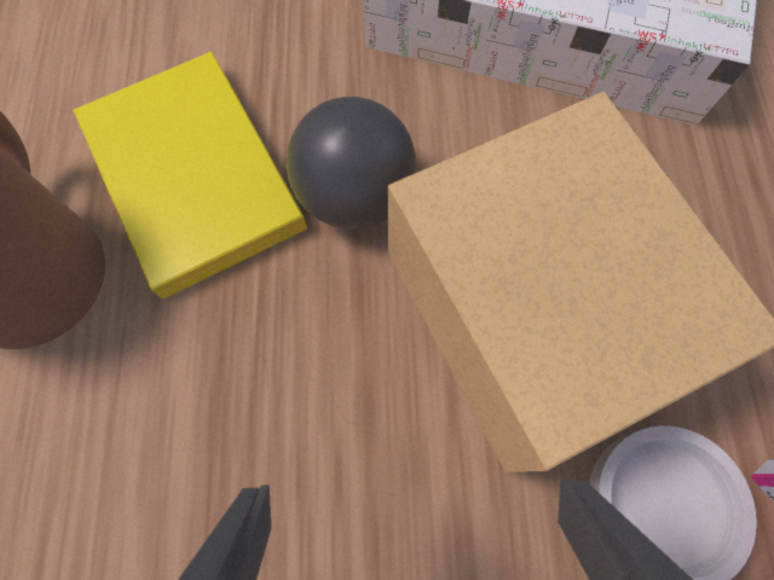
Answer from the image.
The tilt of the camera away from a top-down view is 19 degrees.
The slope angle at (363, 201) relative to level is 64 degrees.
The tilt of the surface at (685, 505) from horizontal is 0 degrees.
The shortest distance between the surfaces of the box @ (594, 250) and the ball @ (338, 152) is 6 millimeters.
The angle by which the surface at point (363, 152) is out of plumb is 66 degrees.
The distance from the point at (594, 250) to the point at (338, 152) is 106 millimeters.
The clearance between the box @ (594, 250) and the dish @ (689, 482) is 9 millimeters.
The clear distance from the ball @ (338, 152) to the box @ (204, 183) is 4 millimeters.
